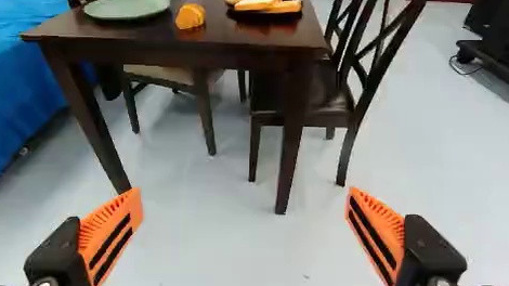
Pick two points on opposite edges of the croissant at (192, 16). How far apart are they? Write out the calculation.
True span: about 7.6 cm
Edge pixels: (177, 16), (205, 16)
Apparent span = 205 - 177 = 28 px
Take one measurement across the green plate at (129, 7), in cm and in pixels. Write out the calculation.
True span: about 26.1 cm
Edge pixels: (85, 7), (168, 7)
Apparent span = 168 - 85 = 83 px
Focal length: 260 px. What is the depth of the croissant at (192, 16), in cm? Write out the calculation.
Distance = focal length * true span / apparent span = 260 * 7.6 / 28 = 70.6 cm
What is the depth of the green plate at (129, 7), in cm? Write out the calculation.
Distance = focal length * true span / apparent span = 260 * 26.1 / 83 = 81.8 cm
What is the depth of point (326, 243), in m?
0.99
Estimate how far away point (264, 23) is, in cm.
73.7
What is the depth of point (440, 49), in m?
2.48
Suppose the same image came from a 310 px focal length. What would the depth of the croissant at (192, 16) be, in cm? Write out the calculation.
Distance = focal length * true span / apparent span = 310 * 7.6 / 28 = 84.1 cm
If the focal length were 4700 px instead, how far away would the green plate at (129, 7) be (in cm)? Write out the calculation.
Distance = focal length * true span / apparent span = 4700 * 26.1 / 83 = 1478.0 cm
